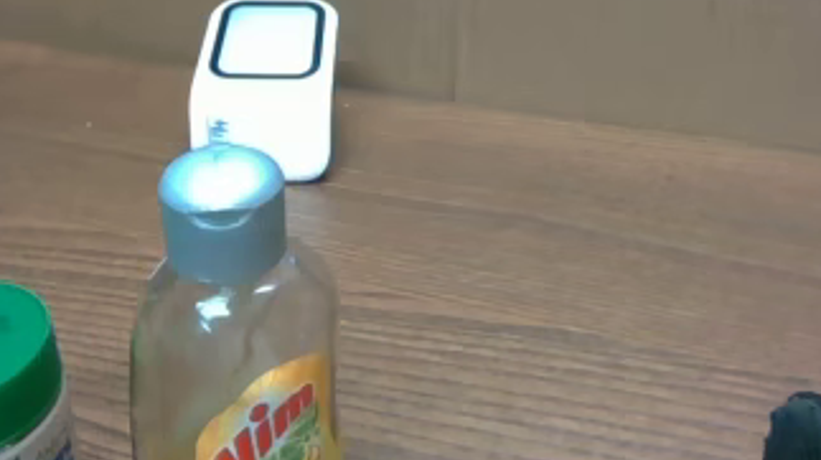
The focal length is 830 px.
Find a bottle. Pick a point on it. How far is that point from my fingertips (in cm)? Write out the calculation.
Where the fingertips would meet: at (372, 431), depth ~ 9.5 cm
Bottle: at (237, 433), depth ~ 21.1 cm
Ahead = object depth - fingertip depth = 21.1 - 9.5 = 11.6 cm
Right of the fingertips ~ -3.5 cm
Down from the fingertips ~ 4.3 cm
Distance = sqrt(ahead**2 + right**2 + down**2) = sqrt(11.6**2 + (-3.5)**2 + 4.3**2) = 12.9 cm
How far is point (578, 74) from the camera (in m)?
0.616
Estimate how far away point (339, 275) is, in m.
0.441
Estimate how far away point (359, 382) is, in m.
0.366
